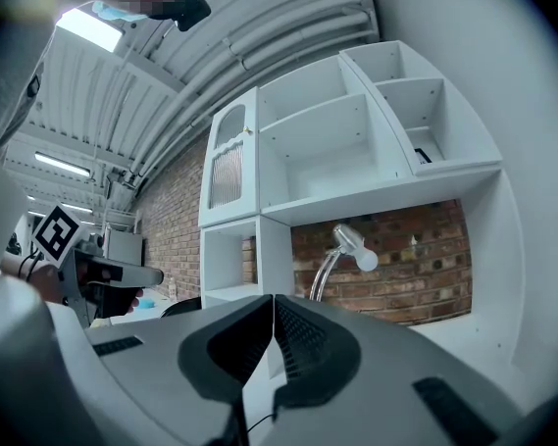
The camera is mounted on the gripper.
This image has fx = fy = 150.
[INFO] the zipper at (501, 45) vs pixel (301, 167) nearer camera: Not found.
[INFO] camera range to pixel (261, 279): 38 cm.
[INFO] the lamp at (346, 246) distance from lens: 30 cm.
